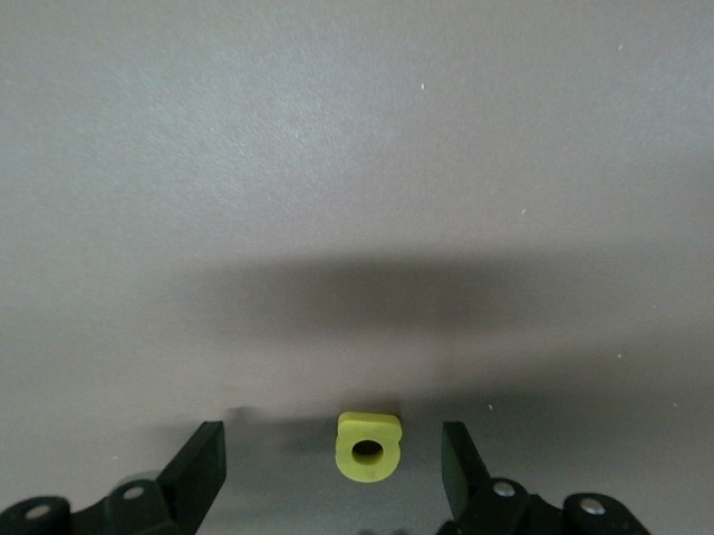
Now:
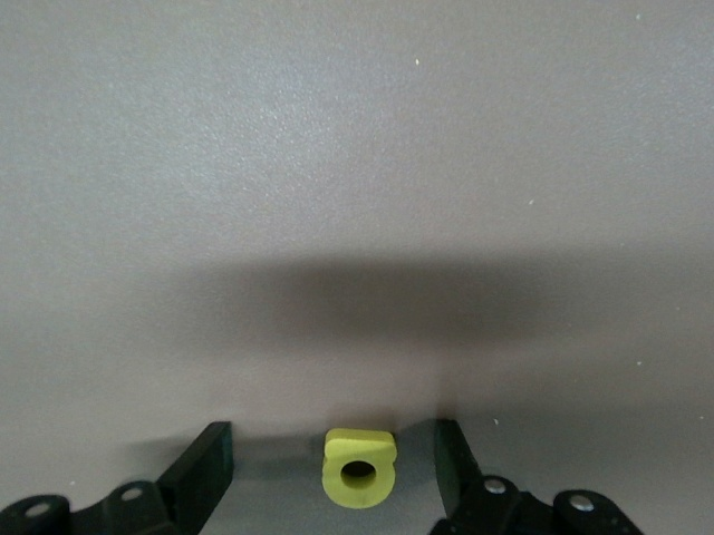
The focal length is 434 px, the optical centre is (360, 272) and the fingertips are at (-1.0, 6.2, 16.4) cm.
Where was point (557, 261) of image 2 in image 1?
[546, 264]
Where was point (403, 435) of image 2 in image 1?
[407, 417]
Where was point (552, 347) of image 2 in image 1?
[542, 340]
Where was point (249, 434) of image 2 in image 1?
[269, 416]
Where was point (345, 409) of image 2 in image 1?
[356, 394]
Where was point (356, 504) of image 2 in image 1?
[365, 478]
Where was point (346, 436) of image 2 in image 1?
[357, 418]
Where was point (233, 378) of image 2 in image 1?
[256, 367]
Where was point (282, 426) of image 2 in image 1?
[300, 409]
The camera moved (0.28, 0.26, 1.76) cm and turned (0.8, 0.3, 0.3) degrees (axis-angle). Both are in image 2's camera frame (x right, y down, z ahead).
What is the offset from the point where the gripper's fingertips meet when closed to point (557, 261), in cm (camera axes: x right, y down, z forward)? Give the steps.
Same point in image 1: (546, 264)
Lens distortion: small
With the camera's turn undone = (546, 264) rotated by (-0.8, -0.3, -0.3) degrees = (543, 269)
Shift in x = 543 − 557 = -14 px
Pixels from centre = 543 − 360 = 183 px
Depth = (focal length × move right − pixels from centre × move ahead) ÷ shift = (434 × 0.28 − 183 × 1.76) ÷ (-14) = (121.52 − 322.08) ÷ (-14) = -200.56 ÷ (-14) = 14.3 cm
Right of the camera = (x − centre x) × depth ÷ focal length = (557 − 360) × 14.3 ÷ 434 = 6.5 cm
Down from the camera = (y − centre y) × depth ÷ focal length = (261 − 272) × 14.3 ÷ 434 = -0.4 cm
From the fingertips = (right, down, depth) − fingertips = (6.5, -0.4, 14.3) − (-1.0, 6.2, 16.4) = (7.5, -6.6, -2.1) cm
If I closed now, would that point be between the fingertips? no
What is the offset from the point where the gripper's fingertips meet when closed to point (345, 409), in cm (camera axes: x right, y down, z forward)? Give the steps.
Same point in image 1: (356, 394)
Lens distortion: small
With the camera's turn undone = (356, 394) rotated by (-0.8, -0.3, -0.3) degrees = (354, 401)
Shift in x = 354 − 345 = 9 px, too small to triangulate
Depth by eye ≈ 14.9 cm
Right of the camera = (x − centre x) × depth ÷ focal length = (345 − 360) × 14.9 ÷ 434 = -0.5 cm
Down from the camera = (y − centre y) × depth ÷ focal length = (409 − 272) × 14.9 ÷ 434 = 4.7 cm
From the fingertips = (right, down, depth) − fingertips = (-0.5, 4.7, 14.9) − (-1.0, 6.2, 16.4) = (0.5, -1.5, -1.5) cm
If I closed now, would that point be between the fingertips? maybe
